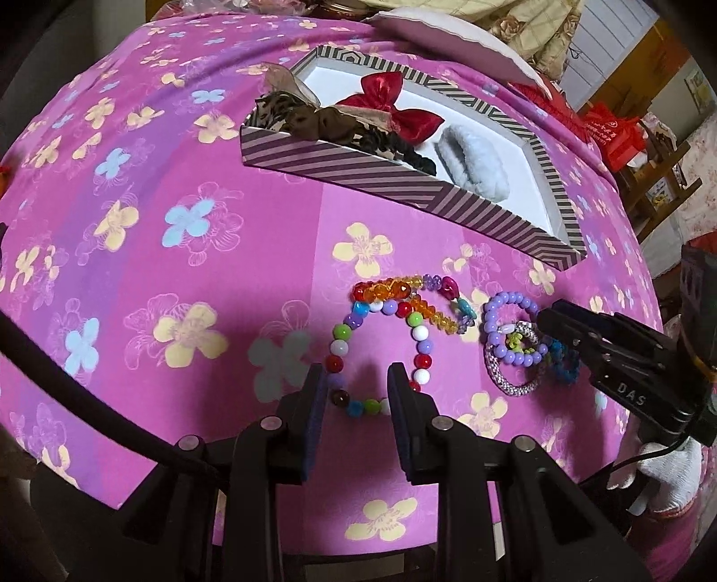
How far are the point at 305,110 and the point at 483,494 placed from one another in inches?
9.35

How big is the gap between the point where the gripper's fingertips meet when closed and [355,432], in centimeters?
3.8

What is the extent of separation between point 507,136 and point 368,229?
12.47 inches

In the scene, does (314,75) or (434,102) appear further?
(434,102)

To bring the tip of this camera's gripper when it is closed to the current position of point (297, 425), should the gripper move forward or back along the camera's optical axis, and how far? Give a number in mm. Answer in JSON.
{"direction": "back", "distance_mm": 53}

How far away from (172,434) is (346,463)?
0.097m

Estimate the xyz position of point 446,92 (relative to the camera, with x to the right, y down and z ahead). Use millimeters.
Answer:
(117, -278, 277)

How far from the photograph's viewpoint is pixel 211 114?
174 mm

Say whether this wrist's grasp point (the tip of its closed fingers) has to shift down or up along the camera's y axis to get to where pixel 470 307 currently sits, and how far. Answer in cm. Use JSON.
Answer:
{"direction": "up", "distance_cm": 3.0}

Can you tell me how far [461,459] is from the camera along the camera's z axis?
0.061 metres

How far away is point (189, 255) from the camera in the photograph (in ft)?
0.480

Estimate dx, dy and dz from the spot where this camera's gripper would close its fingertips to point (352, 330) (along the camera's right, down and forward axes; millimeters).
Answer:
(-3, -17, 28)

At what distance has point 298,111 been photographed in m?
0.170

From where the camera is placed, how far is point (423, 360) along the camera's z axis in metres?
0.158

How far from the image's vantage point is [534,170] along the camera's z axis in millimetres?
297

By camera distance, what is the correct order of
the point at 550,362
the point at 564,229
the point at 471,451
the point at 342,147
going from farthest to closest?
the point at 564,229 > the point at 550,362 > the point at 342,147 > the point at 471,451

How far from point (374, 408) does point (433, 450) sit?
0.240 feet

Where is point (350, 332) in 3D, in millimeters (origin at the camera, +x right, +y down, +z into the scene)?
(-5, 18, 154)

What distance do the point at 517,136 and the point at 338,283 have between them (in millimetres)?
371

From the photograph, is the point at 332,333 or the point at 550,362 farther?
the point at 550,362

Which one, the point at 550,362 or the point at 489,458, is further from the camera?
the point at 550,362

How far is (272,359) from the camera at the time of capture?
5.55 inches

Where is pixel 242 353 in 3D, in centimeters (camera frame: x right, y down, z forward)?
(-6.3, 2.9, 13.7)

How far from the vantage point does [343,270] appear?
0.171 m

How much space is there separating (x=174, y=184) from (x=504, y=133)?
1.369ft

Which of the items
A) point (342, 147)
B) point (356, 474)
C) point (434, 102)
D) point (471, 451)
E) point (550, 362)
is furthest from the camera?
point (434, 102)

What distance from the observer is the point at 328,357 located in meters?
0.147
